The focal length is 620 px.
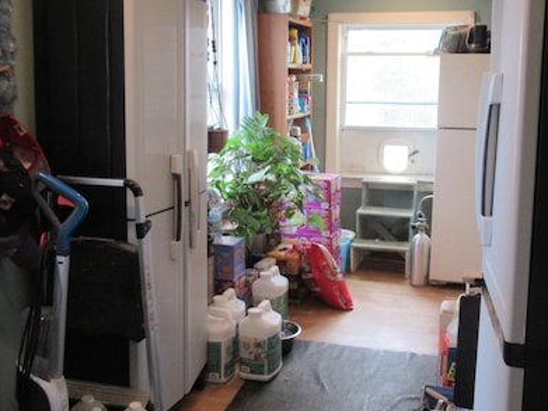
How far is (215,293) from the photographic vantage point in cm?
335

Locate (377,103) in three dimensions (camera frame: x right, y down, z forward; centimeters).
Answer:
(91, -90, 538)

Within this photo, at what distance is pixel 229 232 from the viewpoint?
368 centimetres

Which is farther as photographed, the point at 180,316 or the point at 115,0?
the point at 180,316

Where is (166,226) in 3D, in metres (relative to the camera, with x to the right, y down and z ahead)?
(-0.44, 0.08, 2.53)

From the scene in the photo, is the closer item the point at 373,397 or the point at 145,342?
the point at 145,342

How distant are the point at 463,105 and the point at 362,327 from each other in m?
1.76

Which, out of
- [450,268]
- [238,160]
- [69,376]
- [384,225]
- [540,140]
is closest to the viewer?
[540,140]

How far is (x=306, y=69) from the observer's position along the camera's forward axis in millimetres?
5053

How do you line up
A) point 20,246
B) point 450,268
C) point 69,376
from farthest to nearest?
1. point 450,268
2. point 69,376
3. point 20,246

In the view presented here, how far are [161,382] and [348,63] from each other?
12.0ft

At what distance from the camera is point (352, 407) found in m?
2.87

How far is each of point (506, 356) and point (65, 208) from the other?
169 cm

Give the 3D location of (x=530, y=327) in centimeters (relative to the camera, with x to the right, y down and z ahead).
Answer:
(48, 23, 117)

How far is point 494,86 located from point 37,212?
156 centimetres

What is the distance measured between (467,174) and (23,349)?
3.42m

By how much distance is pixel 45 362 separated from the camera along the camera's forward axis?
1968 mm

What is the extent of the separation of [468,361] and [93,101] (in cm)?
157

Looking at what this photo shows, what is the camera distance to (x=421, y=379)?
314cm

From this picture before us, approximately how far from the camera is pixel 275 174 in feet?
12.4

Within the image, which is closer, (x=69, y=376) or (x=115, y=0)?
(x=115, y=0)

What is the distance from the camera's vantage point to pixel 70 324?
2.27 meters

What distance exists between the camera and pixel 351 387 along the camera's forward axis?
10.0 ft
